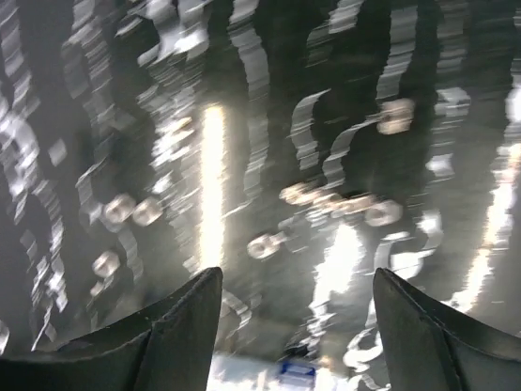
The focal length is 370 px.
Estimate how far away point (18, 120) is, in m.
0.216
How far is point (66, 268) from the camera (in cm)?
25.2
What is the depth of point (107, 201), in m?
0.229
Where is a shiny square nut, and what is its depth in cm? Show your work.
Position in the image: (148, 211)
Opposite edges: (139, 203), (154, 221)
Span in the image = sqrt((154 - 139)^2 + (221 - 203)^2) = 23 px
True span ≈ 1.4 cm
Depth = focal length * true span / span in the image = 370 * 1.4 / 23 = 22.5 cm
